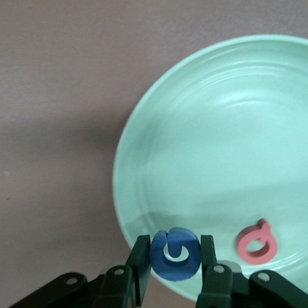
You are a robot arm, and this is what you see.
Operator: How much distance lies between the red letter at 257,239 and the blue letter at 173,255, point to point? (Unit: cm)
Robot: The Euclidean distance from the red letter at 257,239 to the blue letter at 173,255 measures 8.5cm.
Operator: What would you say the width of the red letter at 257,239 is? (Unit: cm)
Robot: The red letter at 257,239 is roughly 3.1cm across.
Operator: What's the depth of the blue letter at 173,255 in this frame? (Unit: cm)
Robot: The blue letter at 173,255 has a depth from the camera of 14.7cm.
